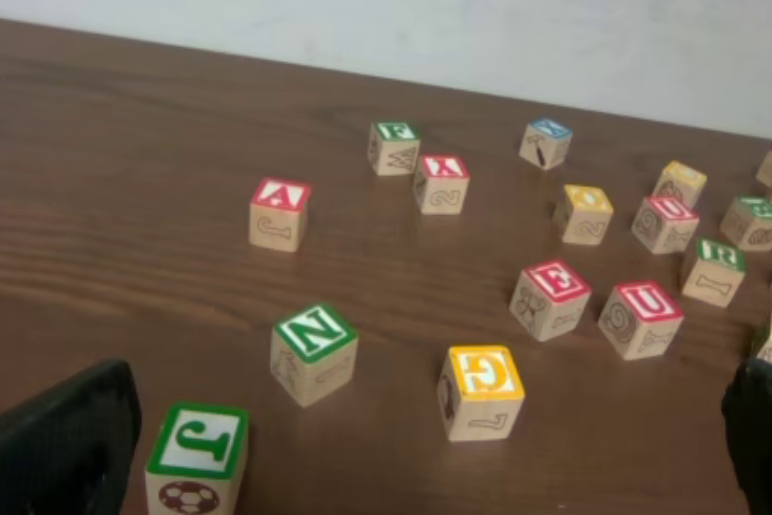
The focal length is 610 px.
Would a ruler show the block near (x=480, y=390) as wider than 2 centimetres? Return a boolean. true
What distance is the block near (x=480, y=390) from the camera at, in centimeters? No need to be exact. Number only. 27
